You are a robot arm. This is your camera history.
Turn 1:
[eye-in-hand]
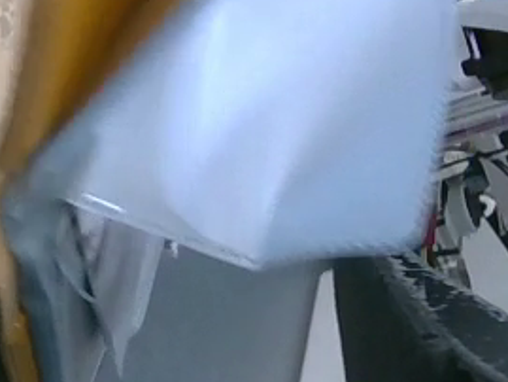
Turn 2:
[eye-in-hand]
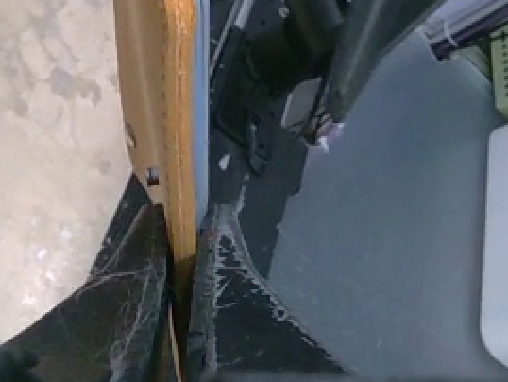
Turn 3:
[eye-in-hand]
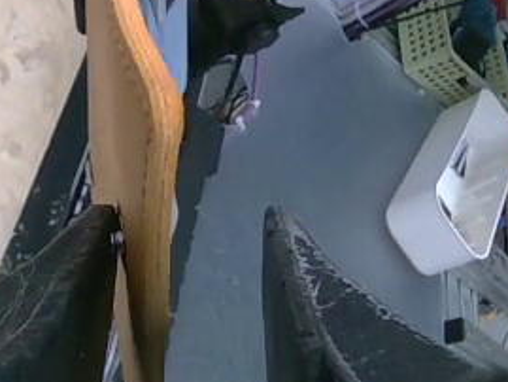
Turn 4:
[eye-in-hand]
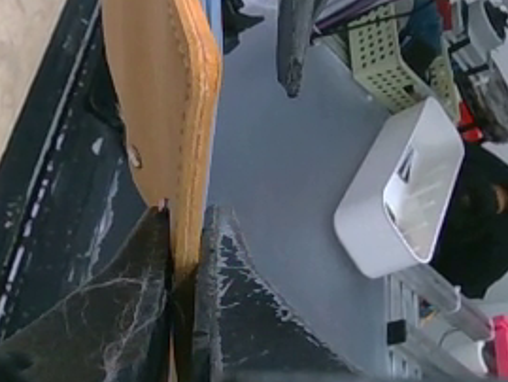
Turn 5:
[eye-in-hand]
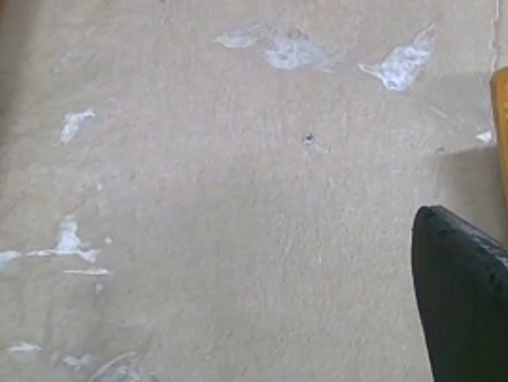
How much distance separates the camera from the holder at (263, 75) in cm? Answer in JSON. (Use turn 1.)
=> {"result_cm": 9.6}
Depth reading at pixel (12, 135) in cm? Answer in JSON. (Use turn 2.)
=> {"result_cm": 53.6}
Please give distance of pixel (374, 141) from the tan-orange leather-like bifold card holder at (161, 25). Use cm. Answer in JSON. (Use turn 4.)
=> {"result_cm": 99.5}
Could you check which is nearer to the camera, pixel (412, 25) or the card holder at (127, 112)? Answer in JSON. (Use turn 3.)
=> {"result": "card holder at (127, 112)"}
